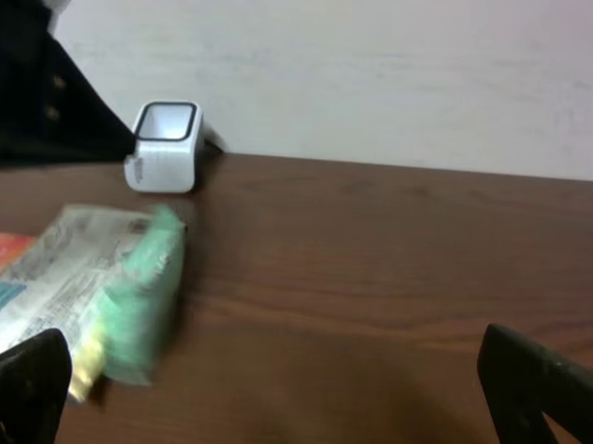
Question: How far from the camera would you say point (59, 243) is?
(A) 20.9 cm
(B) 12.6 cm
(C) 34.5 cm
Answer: (C) 34.5 cm

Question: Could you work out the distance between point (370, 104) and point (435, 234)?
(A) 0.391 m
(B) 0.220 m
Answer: (B) 0.220 m

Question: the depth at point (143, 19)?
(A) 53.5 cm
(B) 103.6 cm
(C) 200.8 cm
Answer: (A) 53.5 cm

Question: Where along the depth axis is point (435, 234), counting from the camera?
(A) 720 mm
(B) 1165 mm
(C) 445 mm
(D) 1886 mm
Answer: (C) 445 mm

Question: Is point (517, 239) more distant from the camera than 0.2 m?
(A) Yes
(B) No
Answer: (A) Yes

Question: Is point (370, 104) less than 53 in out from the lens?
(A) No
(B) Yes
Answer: (B) Yes

